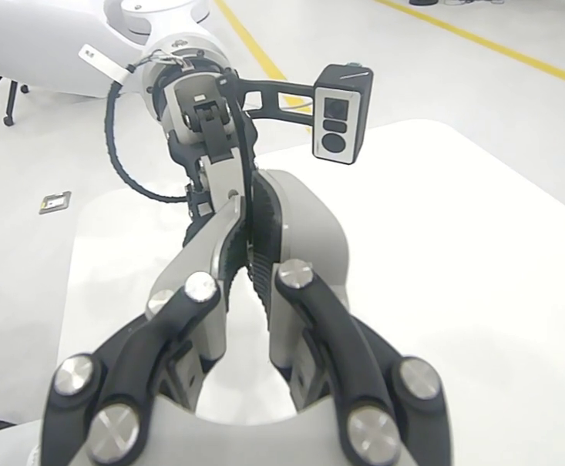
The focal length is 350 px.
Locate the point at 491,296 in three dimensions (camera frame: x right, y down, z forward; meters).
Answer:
(0.204, 0.059, 0.373)

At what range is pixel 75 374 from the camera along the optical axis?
0.069 meters

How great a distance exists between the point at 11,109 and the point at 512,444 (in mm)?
2762

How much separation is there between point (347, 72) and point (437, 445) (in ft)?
0.692

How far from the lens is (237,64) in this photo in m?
2.285

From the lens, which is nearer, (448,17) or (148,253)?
(148,253)

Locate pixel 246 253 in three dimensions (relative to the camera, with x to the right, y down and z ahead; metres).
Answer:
(-0.013, 0.006, 0.119)

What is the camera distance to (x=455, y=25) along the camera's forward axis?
260.3 cm

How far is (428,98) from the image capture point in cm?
193.5

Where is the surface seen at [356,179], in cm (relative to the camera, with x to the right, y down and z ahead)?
(10.2, -7.9, 49.6)

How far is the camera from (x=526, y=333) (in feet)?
1.144

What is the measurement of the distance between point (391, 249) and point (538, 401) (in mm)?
171

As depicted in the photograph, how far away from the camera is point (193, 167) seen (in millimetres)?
207

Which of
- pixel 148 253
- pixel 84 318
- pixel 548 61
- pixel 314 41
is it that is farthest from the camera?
pixel 314 41

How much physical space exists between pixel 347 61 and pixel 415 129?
6.573 feet

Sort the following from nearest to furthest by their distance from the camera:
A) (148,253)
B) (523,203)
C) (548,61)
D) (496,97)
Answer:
(148,253), (523,203), (496,97), (548,61)

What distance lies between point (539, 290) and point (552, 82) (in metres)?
2.236

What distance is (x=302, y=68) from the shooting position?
2212 mm

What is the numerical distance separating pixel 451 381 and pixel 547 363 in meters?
0.085

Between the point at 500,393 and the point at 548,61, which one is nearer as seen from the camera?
the point at 500,393

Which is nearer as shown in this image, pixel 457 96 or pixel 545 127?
pixel 545 127

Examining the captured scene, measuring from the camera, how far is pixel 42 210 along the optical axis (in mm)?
1445

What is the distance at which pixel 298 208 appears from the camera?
10.7 centimetres
